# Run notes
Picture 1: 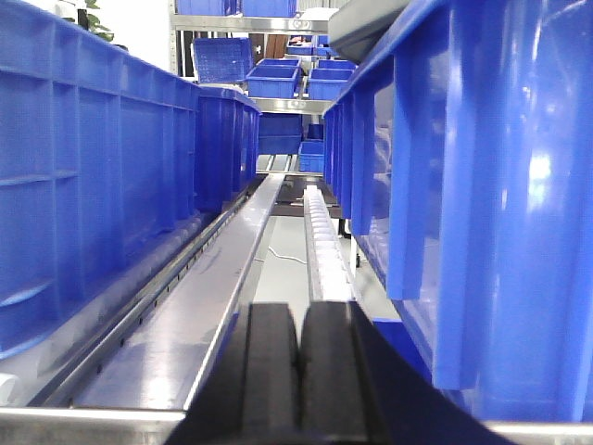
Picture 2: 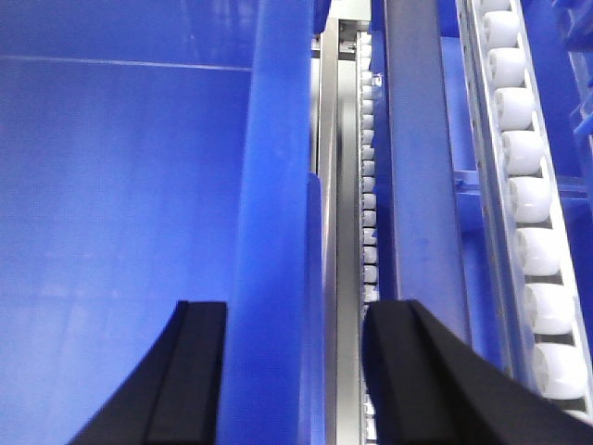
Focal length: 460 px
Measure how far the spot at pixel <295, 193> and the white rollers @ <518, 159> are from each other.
The distance is about 8.9 inches.
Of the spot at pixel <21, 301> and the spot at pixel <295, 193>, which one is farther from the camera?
The spot at pixel <21, 301> is farther.
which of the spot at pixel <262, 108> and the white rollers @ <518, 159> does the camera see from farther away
The white rollers @ <518, 159>, by depth.
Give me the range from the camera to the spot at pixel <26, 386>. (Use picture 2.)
Roughly 9.5 inches.
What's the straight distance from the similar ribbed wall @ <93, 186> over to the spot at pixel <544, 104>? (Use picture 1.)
Close to 10.0 inches.
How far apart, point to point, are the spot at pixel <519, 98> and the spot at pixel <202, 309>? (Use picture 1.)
Estimated: 8.7 inches.
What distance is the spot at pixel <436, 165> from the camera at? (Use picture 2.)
Maybe 10.4 inches.
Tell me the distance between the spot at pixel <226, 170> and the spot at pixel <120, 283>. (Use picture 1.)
Best guess: 14.6 inches.
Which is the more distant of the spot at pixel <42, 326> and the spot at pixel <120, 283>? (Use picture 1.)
The spot at pixel <120, 283> lies farther out.
